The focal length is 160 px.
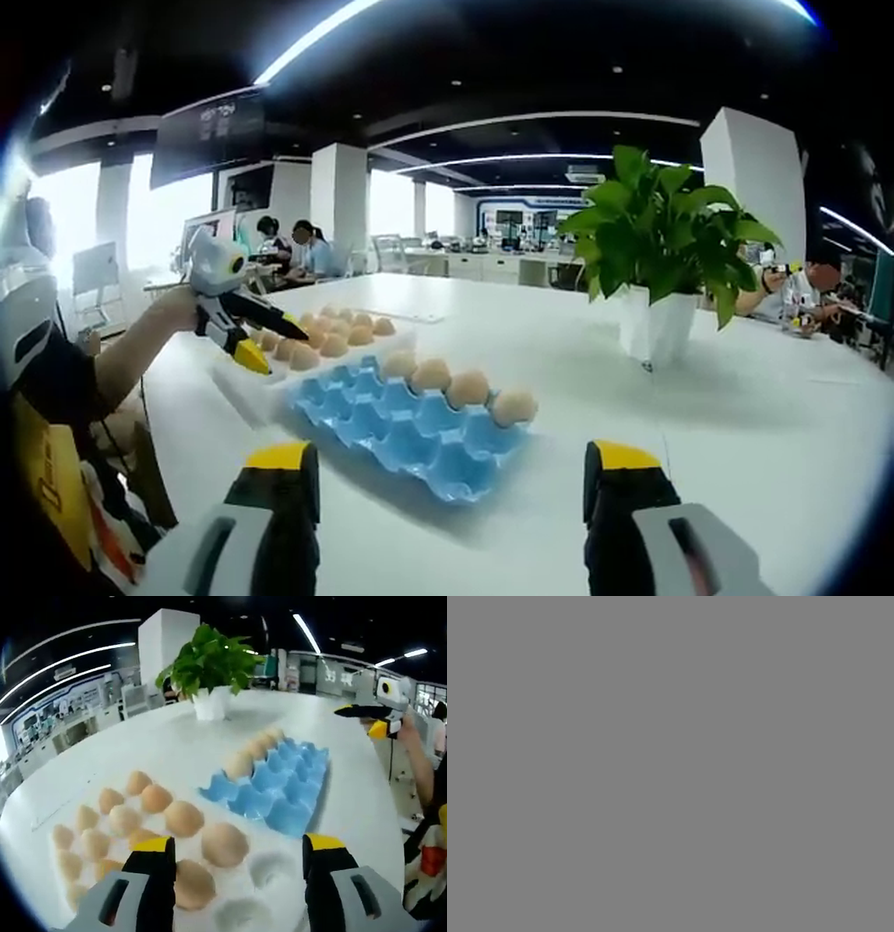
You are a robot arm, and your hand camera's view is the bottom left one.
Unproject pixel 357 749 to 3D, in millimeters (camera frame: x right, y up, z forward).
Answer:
(368, 38, 334)

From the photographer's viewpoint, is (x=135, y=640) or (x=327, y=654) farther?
(x=327, y=654)

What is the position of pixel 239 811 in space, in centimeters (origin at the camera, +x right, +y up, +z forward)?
(1.9, -5.5, 18.3)

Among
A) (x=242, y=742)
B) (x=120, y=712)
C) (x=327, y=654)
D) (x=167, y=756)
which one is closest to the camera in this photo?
(x=167, y=756)

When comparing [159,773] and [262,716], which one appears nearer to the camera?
[159,773]

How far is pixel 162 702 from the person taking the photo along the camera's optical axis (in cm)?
267.9

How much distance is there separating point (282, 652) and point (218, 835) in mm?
6366

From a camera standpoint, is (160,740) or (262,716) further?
(262,716)

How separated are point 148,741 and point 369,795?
57.9 centimetres

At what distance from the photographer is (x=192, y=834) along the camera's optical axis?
0.481 ft

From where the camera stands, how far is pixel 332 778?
0.248 m

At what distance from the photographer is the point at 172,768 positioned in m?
0.320

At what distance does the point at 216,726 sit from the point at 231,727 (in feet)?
0.171

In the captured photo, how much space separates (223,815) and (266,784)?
81 millimetres

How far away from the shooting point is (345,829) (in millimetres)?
155

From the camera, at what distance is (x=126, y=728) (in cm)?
65.1

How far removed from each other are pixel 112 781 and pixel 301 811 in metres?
0.357

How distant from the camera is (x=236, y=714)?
65.5 cm

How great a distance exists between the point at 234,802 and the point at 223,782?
1.56 inches

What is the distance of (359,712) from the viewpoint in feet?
0.831

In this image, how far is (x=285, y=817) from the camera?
0.548 ft

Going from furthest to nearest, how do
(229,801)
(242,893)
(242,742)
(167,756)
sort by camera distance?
1. (242,742)
2. (167,756)
3. (229,801)
4. (242,893)

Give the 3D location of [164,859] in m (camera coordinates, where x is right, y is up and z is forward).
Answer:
(-0.034, -0.053, 0.074)
